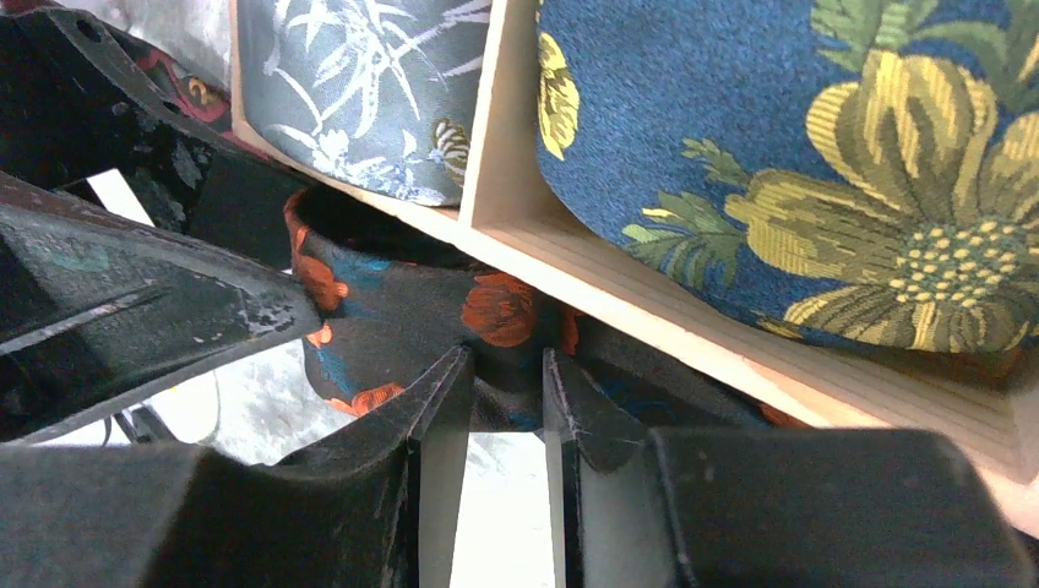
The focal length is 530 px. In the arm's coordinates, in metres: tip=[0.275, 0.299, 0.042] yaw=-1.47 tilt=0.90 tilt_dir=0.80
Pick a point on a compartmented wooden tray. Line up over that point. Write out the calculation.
Compartmented wooden tray: at (957, 397)
Spot straight below the gripper: (508, 358)
Offset right in the picture: about 0.098 m
Offset up in the picture: about 0.013 m, ignoring height (the point only appears below the landing spot because of the viewpoint)
Picture right, in the arm's axes = (cos(yaw), sin(yaw)) = (cos(-1.47), sin(-1.47)) = (0.101, -0.995)
Picture up, in the arm's axes = (-sin(yaw), cos(yaw)) = (0.995, 0.101)
Move = offset right * picture right + offset up * picture up = 0.098 * (0.101, -0.995) + 0.013 * (0.995, 0.101) = (0.023, -0.096) m
Target = tip + move = (0.275, 0.299) + (0.023, -0.096) = (0.298, 0.203) m
Distance to move = sqrt(0.023^2 + (-0.096)^2) = 0.099 m
Already lined up (within 0.02 m)? 0.099 >= 0.02, so no
